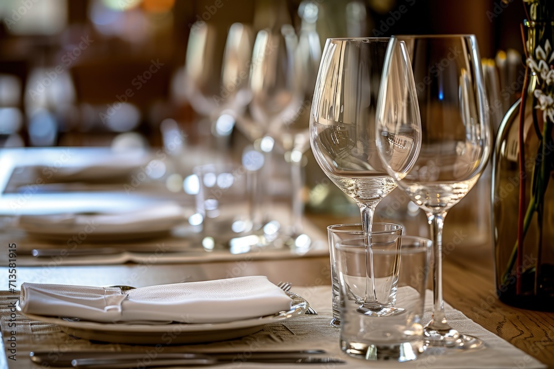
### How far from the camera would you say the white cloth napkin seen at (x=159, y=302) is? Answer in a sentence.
The depth of the white cloth napkin seen at (x=159, y=302) is 79.1 cm.

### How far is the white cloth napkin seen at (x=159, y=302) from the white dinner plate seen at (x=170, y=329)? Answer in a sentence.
distance from the white cloth napkin seen at (x=159, y=302) to the white dinner plate seen at (x=170, y=329) is roughly 2.6 cm

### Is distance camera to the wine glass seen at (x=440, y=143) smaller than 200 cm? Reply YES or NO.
YES

